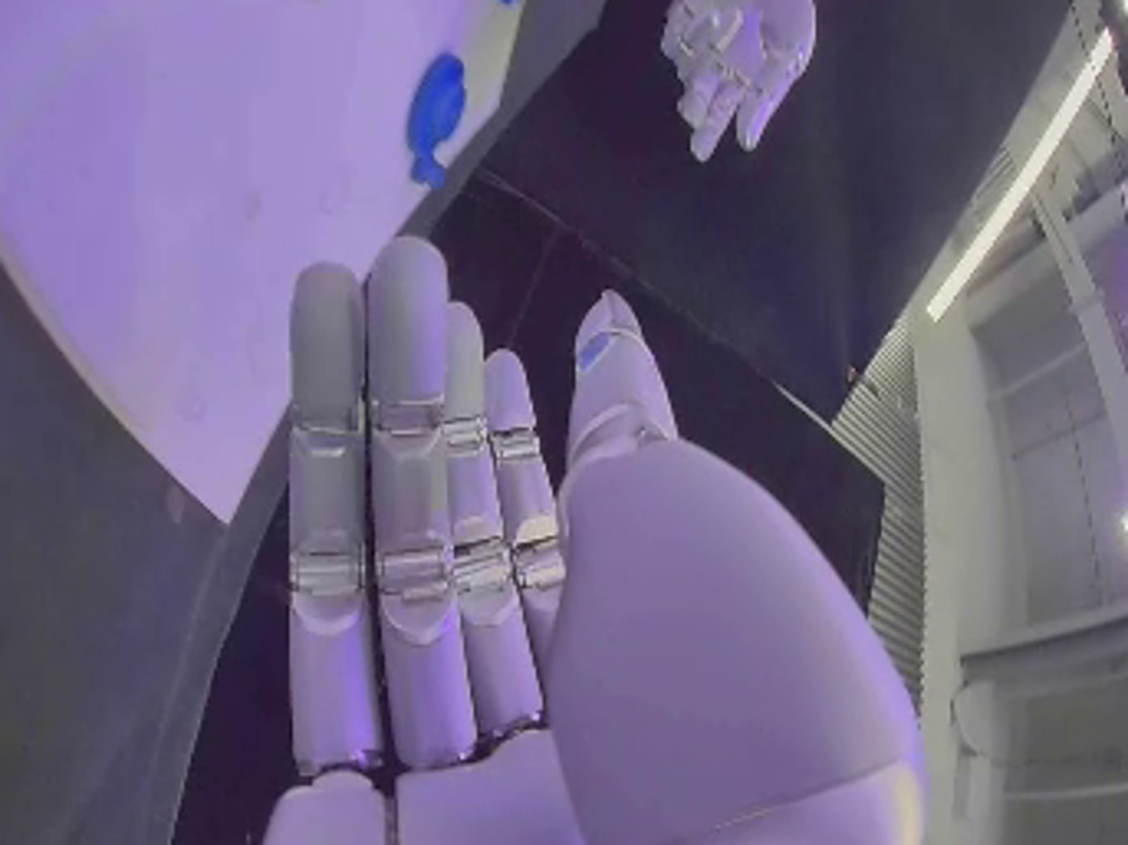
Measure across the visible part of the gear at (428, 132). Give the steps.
True size ≈ 7.8 cm
Edges: (414, 182), (453, 53)
Apparent size = √((453 - 414)² + (182 - 53)²) = 135 px
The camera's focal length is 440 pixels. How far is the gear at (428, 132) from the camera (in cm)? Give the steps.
Depth = focal length × true size / apparent size = 440 × 7.8 / 135 = 25.4 cm
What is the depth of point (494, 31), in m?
0.287
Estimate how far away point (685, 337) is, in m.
1.129
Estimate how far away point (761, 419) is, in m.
1.154
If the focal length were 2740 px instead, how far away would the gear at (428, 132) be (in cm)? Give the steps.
Depth = focal length × true size / apparent size = 2740 × 7.8 / 135 = 158.3 cm
